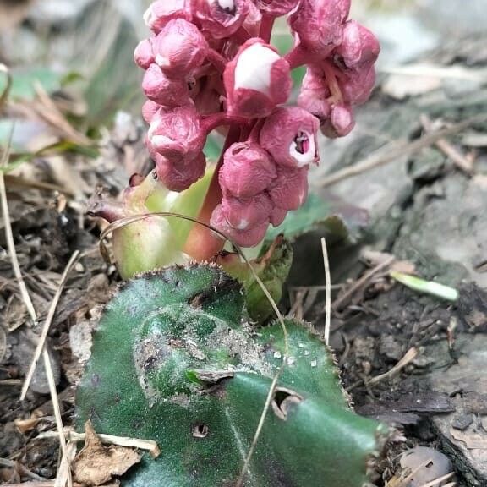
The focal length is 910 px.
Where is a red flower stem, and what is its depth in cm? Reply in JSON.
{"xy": [199, 232], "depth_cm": 19.8}
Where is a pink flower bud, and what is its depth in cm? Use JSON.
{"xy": [256, 80], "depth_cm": 16.8}
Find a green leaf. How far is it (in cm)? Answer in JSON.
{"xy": [266, 273], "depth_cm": 20.0}
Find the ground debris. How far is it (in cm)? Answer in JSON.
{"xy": [101, 460], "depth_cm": 17.7}
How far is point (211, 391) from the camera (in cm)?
17.8
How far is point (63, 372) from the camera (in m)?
0.20
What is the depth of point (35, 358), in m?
0.20
